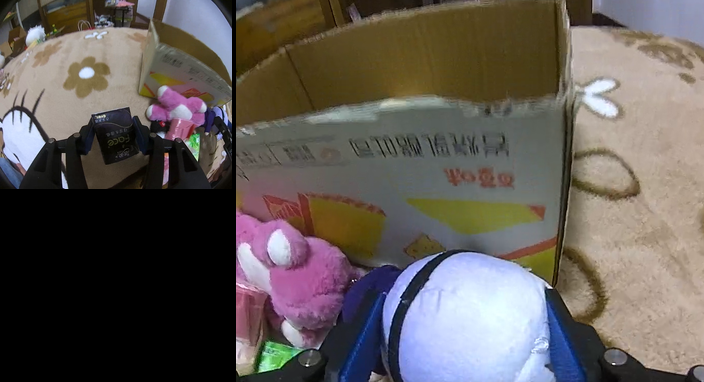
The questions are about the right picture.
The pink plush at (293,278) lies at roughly 13.8 centimetres from the camera.
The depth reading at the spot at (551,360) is 9.3 centimetres.
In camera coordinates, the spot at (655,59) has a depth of 34.6 centimetres.
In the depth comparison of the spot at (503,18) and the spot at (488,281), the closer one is the spot at (488,281).
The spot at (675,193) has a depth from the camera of 19.0 centimetres.
